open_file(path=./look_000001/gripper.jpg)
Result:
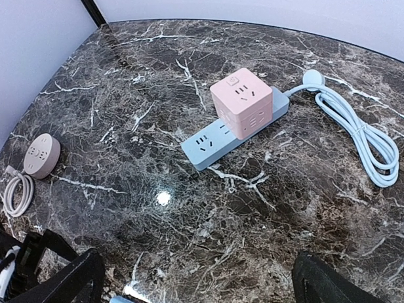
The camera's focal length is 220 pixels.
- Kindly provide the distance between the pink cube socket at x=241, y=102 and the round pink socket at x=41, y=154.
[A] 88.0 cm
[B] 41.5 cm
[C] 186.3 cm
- B
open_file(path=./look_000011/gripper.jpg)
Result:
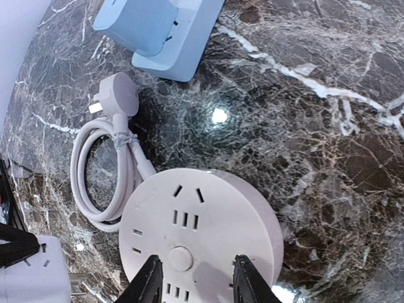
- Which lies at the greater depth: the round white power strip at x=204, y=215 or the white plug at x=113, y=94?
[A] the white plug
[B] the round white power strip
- A
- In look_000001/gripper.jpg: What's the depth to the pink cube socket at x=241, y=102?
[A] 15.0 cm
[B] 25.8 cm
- B
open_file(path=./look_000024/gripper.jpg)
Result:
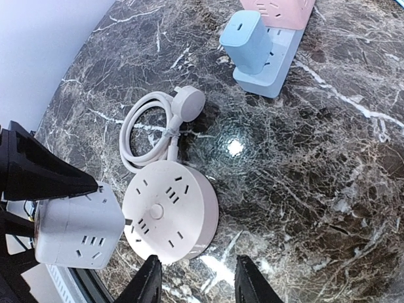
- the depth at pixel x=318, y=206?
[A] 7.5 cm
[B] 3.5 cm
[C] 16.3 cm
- C
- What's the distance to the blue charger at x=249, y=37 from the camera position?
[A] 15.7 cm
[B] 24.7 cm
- A
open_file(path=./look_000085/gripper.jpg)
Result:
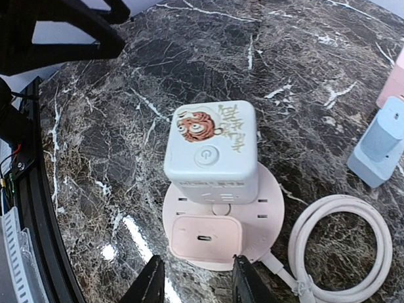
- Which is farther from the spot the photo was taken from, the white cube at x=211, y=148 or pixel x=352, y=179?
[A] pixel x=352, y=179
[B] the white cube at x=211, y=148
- A
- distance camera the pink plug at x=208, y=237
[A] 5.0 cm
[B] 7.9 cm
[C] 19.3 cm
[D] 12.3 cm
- D
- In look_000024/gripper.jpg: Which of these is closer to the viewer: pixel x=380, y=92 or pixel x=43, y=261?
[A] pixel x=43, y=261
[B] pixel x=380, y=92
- A
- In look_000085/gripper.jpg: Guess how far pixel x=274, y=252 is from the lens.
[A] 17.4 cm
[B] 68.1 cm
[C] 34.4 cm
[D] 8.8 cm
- A
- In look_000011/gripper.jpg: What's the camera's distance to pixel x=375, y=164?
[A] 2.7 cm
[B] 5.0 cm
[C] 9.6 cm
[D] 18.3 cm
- C
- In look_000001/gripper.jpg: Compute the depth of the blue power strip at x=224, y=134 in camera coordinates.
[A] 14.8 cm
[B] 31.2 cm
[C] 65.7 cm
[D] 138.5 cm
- B
